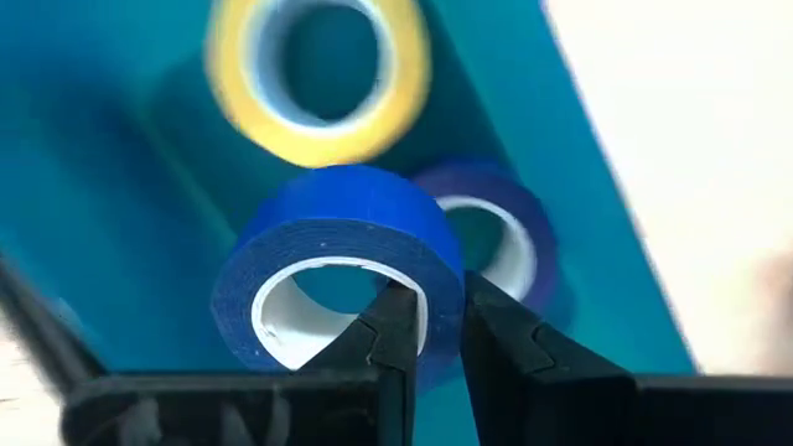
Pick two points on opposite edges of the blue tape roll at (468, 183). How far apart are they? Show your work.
Real size ≈ 5.7 cm
Opposite edges: (455, 161), (551, 292)
Apparent size = √((551 - 455)² + (292 - 161)²) = 162 px
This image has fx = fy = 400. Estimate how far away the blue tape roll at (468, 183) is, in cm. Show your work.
Distance from the camera = focal length × real size / apparent size = 400 × 5.7 / 162 = 14.1 cm
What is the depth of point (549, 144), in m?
0.14
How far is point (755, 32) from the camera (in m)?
0.13
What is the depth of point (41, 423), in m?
0.19
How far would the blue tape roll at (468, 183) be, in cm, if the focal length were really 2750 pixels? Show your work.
Distance from the camera = focal length × real size / apparent size = 2750 × 5.7 / 162 = 96.8 cm
